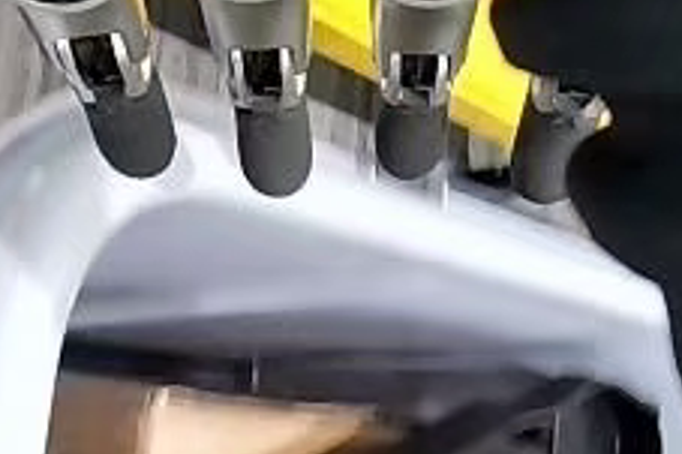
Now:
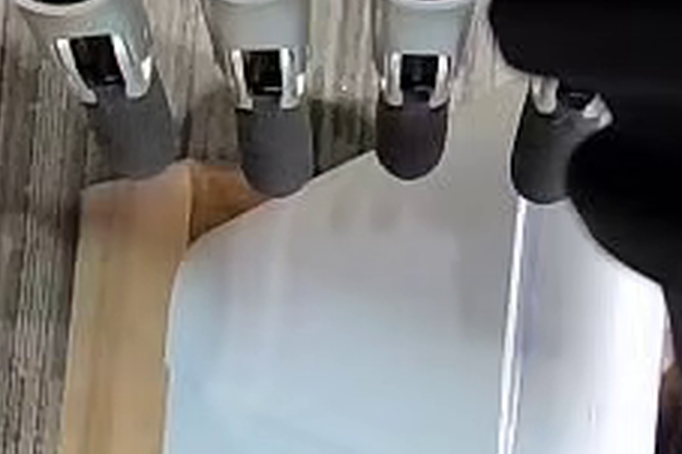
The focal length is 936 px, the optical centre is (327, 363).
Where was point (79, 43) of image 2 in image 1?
on the gripper
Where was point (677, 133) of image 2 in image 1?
on the gripper
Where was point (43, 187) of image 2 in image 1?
out of view
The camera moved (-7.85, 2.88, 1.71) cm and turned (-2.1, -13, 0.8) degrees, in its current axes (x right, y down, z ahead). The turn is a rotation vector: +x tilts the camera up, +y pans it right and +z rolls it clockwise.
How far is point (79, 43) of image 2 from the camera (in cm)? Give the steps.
Same point in image 1: it moves with the camera, so can't triangulate
Depth by eye ~ 13.4 cm
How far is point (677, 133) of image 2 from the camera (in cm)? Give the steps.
Same point in image 1: it moves with the camera, so can't triangulate
Depth by eye ~ 6.2 cm
